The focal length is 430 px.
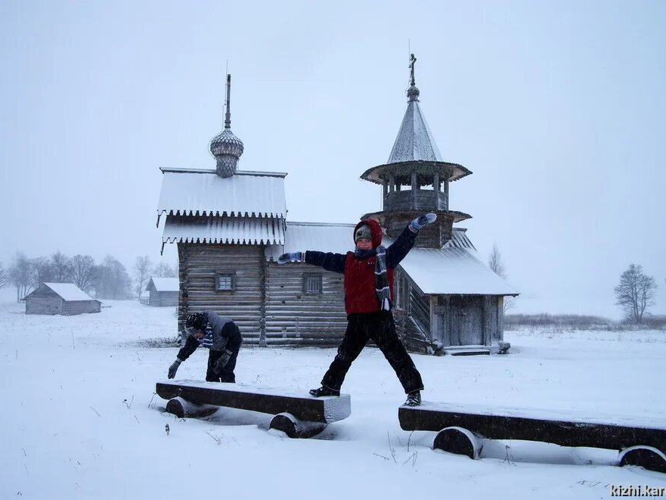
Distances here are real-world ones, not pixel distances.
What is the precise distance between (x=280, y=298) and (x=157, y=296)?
51916mm

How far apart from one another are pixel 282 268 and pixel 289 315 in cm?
197

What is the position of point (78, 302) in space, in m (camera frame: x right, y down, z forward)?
(-28.89, 5.91, 48.81)

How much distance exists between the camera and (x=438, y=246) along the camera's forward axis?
19418 mm

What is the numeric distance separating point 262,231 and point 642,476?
50.9 ft

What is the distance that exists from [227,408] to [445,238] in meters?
15.4

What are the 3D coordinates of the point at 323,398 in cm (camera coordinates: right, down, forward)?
(-10, 159, 462)

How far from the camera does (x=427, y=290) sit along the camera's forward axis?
15821 millimetres

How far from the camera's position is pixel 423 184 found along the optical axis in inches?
790

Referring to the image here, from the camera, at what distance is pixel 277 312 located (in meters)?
18.1

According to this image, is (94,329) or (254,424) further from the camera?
(94,329)

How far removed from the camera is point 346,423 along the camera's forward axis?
535 centimetres

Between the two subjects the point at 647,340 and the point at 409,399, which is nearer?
the point at 409,399

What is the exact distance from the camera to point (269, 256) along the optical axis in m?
17.9

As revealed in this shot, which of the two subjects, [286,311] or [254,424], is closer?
[254,424]

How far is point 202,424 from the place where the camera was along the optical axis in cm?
545

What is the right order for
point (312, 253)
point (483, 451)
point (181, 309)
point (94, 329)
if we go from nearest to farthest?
point (483, 451), point (312, 253), point (181, 309), point (94, 329)

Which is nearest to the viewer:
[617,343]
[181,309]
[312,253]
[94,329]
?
[312,253]

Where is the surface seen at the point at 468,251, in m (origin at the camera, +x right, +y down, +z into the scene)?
(6.27, 0.07, 19.95)

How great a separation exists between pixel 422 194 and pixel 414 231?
1451 cm

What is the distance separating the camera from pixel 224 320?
23.2 feet

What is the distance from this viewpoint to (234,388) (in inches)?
216

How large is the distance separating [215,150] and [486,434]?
18715 millimetres
